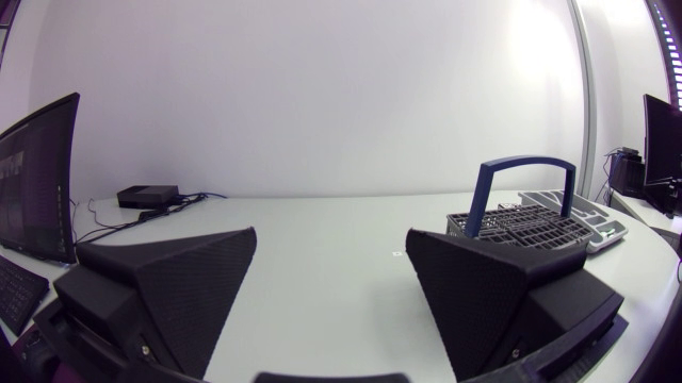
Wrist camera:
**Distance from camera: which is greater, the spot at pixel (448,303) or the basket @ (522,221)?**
The basket @ (522,221)

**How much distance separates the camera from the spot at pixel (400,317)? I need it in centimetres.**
Around 27.3 cm

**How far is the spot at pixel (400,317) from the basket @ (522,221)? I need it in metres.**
Around 0.221 m

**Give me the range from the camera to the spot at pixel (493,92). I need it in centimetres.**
Around 75.0 cm

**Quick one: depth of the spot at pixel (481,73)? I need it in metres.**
Around 0.734 m

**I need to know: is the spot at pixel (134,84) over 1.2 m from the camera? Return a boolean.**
False

